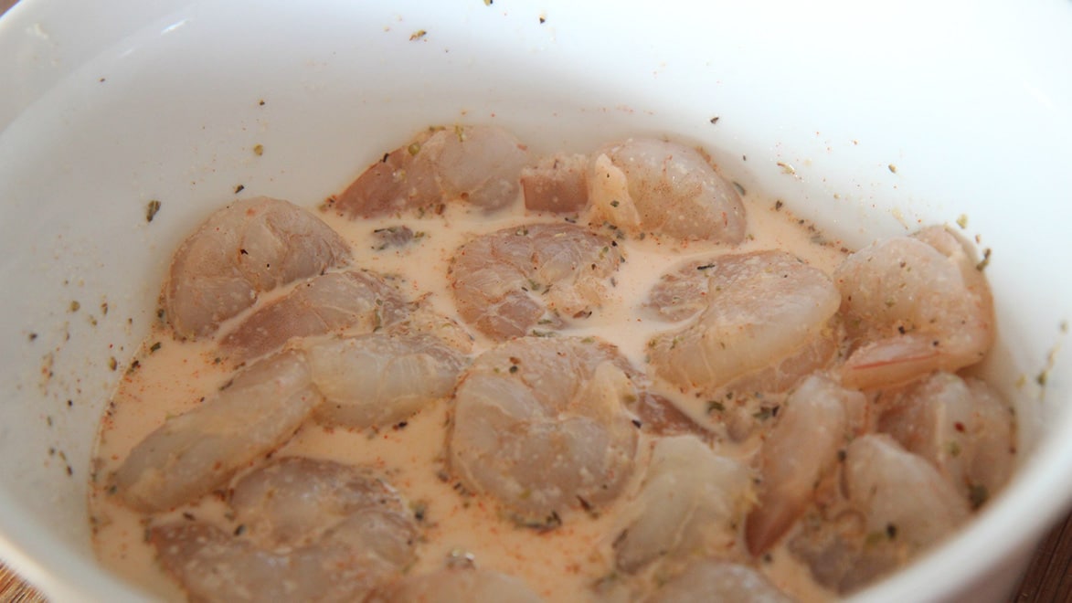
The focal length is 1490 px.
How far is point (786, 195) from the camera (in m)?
0.349
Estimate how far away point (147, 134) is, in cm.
32.7
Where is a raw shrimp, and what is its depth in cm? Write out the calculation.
Position in the image: (218, 435)
Edge pixels: (122, 499), (309, 373)
Size in the image = sqrt((309 - 122)**2 + (499 - 373)**2) = 225 px
Physical size ~ 4.4 cm
Depth = focal length * physical size / size in the image = 1490 * 4.4 / 225 = 29.1 cm
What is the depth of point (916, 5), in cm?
30.4
